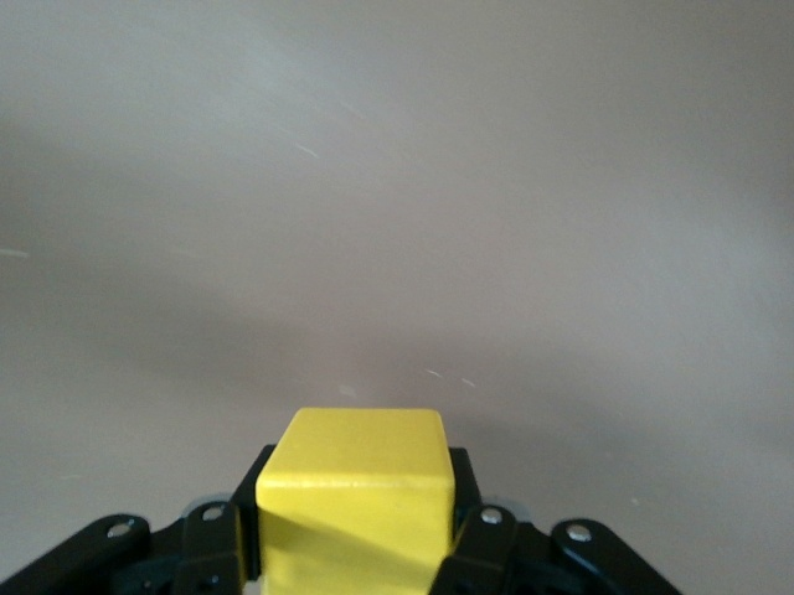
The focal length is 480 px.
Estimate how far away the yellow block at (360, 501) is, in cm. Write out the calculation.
True size ~ 4.8 cm
Edges: (257, 501), (453, 501)
Size in pixels = 453 - 257 = 196 px
Depth = focal length * true size / size in pixels = 480 * 4.8 / 196 = 11.8 cm
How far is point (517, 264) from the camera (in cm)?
27.6
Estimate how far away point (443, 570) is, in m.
0.090
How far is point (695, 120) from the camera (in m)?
0.261
